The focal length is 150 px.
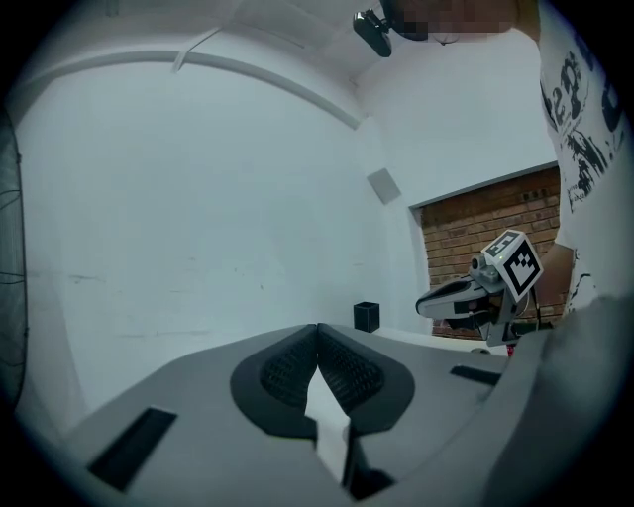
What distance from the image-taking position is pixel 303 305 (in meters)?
0.53

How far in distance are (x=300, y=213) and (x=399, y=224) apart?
2.259 feet

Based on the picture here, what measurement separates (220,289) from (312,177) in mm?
573

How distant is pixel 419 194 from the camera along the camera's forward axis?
79.6 centimetres

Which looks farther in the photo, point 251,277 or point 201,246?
point 251,277

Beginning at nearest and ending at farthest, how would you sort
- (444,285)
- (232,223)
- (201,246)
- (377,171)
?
(444,285) < (201,246) < (232,223) < (377,171)

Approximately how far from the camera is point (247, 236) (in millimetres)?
442

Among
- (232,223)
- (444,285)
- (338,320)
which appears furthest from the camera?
(338,320)

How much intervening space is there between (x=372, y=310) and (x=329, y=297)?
222mm

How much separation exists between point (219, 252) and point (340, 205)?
565 millimetres

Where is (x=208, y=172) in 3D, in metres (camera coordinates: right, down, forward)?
(-0.344, -0.249, 0.382)

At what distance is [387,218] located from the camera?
0.96m

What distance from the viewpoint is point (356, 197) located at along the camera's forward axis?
2.654ft

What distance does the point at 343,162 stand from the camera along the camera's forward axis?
2.593 feet

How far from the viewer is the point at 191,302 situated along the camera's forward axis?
1.059 ft

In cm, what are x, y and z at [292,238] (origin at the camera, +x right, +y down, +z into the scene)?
(-8.7, -4.6, 53.7)

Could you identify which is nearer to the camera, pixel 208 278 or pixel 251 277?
pixel 208 278

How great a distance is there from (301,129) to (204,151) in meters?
0.49

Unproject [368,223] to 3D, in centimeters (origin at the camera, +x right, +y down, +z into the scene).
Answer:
(29.9, -16.1, 83.8)

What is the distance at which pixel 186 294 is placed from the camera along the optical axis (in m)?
0.32

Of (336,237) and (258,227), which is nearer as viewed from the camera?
(258,227)

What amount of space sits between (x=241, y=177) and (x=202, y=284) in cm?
36.1

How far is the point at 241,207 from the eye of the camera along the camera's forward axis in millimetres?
439
